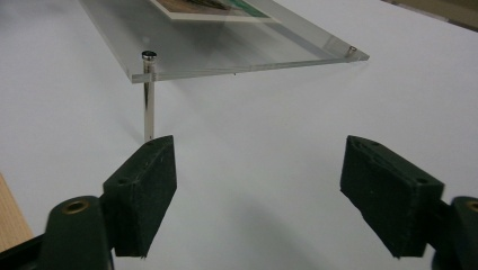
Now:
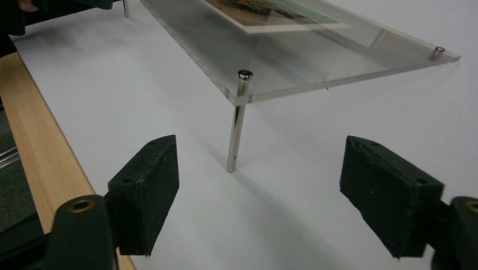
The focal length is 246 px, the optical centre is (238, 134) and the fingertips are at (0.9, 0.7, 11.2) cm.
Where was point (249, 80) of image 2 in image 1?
[153, 61]
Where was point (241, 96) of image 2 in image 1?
[144, 75]
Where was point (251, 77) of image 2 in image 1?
[155, 58]
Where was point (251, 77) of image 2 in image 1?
[155, 58]
